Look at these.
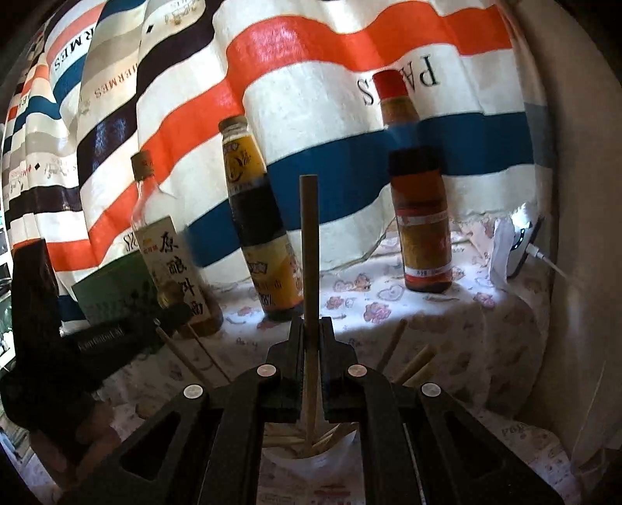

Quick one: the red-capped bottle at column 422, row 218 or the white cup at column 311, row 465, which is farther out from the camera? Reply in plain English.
The red-capped bottle is the more distant one.
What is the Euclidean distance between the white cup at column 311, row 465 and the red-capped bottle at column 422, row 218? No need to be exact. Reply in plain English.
Looks like 10 inches.
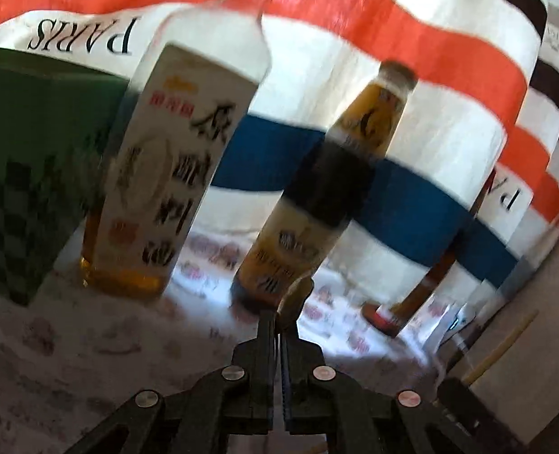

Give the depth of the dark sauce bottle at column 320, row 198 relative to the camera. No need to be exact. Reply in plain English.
The depth is 8 inches.
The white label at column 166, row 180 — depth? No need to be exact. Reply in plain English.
Around 6 inches.
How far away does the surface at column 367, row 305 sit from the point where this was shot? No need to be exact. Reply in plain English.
Close to 13 inches.
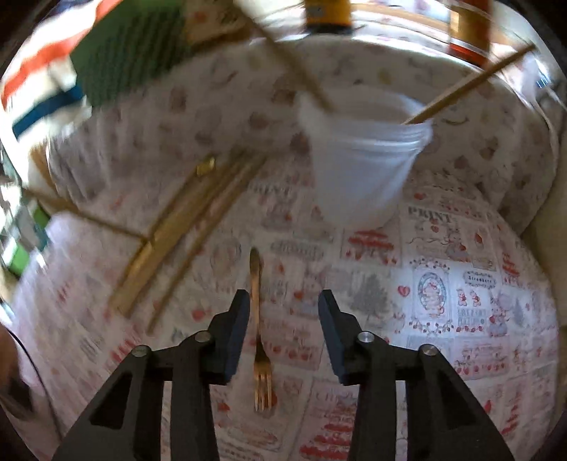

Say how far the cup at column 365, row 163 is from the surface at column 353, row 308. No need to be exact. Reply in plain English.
Approximately 4 inches.
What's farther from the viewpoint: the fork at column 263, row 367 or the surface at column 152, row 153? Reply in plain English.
My answer is the surface at column 152, row 153.
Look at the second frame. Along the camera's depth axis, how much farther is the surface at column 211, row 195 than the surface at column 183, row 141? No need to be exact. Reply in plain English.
The surface at column 211, row 195 is farther by 3 inches.
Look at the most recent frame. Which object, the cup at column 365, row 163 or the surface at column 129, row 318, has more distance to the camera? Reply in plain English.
The surface at column 129, row 318 sits farther back.
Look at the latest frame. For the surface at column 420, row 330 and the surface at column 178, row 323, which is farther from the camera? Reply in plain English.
My answer is the surface at column 178, row 323.
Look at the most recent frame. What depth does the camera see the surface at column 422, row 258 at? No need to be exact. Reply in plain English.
The camera is 6 inches from the surface at column 422, row 258.
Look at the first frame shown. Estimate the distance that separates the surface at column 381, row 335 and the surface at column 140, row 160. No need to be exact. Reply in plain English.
Somewhere around 14 inches.
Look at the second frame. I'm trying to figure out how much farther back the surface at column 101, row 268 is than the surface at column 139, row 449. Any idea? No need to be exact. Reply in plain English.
Approximately 4 inches.
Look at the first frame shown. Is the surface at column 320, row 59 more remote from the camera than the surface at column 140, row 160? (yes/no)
No
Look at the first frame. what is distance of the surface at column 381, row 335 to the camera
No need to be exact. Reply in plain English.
Approximately 9 inches.
